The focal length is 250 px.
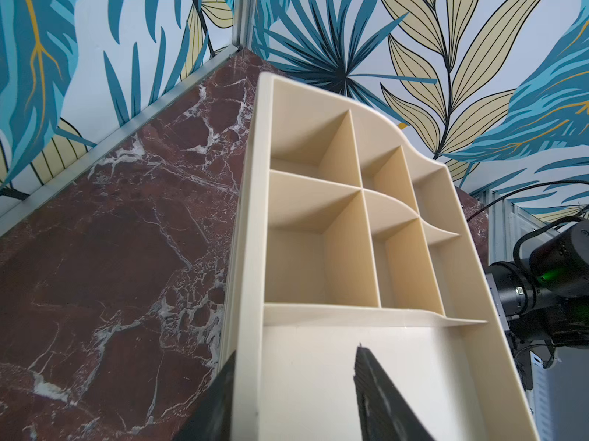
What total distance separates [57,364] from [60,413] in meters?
0.045

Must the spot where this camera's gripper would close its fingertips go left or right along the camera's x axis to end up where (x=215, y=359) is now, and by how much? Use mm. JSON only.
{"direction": "left", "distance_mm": 102}

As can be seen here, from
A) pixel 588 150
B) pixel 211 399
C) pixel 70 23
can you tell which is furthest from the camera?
pixel 588 150

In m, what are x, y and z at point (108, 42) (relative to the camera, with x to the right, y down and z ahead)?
(-0.258, -0.234, 0.350)

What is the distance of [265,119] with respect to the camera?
0.129 meters

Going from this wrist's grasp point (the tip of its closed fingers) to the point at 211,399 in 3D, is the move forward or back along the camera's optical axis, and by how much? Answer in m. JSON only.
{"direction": "back", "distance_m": 0.026}

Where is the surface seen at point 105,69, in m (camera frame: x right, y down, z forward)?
(-0.275, -0.207, 0.366)

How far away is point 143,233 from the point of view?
1.167ft

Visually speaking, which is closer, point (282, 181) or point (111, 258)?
point (282, 181)

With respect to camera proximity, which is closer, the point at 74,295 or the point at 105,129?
the point at 74,295

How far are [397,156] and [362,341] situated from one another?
13.5cm

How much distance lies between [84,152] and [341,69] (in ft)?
1.752

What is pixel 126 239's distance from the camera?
1.136 ft

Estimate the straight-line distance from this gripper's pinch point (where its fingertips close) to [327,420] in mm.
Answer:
65

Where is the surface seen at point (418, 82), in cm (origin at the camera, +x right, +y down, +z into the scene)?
(26.9, -28.0, 52.6)

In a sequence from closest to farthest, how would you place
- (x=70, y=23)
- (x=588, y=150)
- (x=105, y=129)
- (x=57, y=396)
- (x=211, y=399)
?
(x=211, y=399) → (x=57, y=396) → (x=70, y=23) → (x=105, y=129) → (x=588, y=150)

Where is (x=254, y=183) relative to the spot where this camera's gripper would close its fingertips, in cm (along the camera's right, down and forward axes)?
(-2.0, -6.5, 1.3)

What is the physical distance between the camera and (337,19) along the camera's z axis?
0.512 meters

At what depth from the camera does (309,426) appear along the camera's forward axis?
0.128 meters

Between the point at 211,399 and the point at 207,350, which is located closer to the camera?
the point at 211,399

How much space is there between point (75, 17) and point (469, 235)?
0.480 metres

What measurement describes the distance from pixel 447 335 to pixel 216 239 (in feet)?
1.020

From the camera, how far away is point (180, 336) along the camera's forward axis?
0.316 m

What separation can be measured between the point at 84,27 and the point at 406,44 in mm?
528

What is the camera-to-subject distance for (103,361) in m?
0.286

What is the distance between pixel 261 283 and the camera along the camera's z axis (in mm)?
88
